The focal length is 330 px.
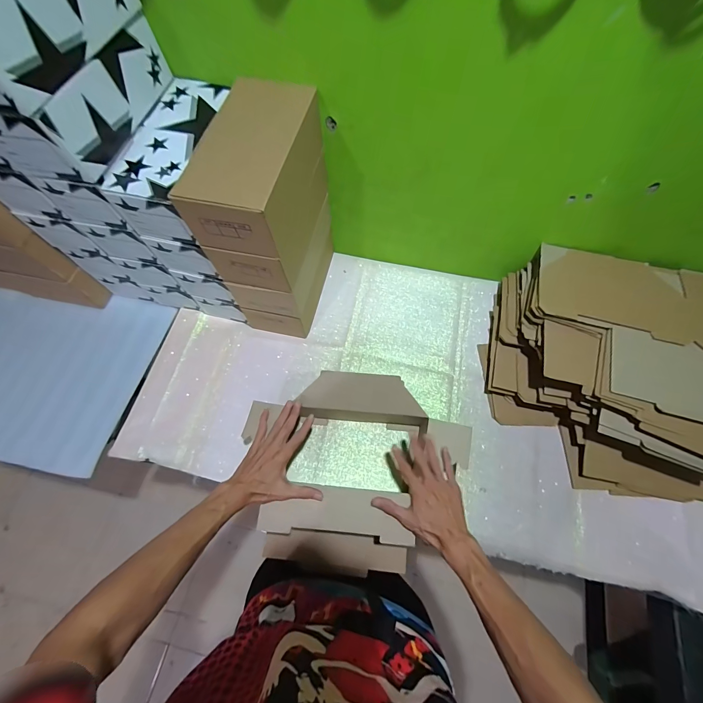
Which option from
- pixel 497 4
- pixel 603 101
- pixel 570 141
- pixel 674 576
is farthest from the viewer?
pixel 674 576

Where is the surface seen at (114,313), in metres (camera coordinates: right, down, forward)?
(-0.603, -0.096, 0.831)

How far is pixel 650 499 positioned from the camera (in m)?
0.64

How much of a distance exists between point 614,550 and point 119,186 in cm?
105.5

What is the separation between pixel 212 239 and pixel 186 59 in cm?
31.9

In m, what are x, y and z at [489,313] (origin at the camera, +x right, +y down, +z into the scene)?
(0.345, -0.095, 0.815)

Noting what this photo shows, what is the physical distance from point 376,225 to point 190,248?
0.41 m

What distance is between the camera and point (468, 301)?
2.757 ft

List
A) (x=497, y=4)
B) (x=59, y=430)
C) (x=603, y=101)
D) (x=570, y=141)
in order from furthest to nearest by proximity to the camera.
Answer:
1. (x=59, y=430)
2. (x=570, y=141)
3. (x=603, y=101)
4. (x=497, y=4)

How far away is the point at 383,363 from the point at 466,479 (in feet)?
0.99

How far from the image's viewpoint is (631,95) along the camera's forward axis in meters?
0.44

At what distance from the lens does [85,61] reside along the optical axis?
428 mm

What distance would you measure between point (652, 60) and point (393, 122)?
335 mm

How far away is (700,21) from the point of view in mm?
372

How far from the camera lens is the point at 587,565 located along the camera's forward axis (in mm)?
615

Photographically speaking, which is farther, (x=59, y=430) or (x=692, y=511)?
(x=59, y=430)

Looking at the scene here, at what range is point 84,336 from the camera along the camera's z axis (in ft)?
2.65

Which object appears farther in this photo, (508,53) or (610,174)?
(610,174)

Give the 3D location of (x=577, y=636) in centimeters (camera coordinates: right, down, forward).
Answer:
(80.8, 101.9, 116.5)

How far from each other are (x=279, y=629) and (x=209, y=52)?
2.735ft

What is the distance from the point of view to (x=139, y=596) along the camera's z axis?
0.35 metres

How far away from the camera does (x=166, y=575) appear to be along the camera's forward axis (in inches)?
15.27

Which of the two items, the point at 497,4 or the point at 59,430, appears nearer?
the point at 497,4
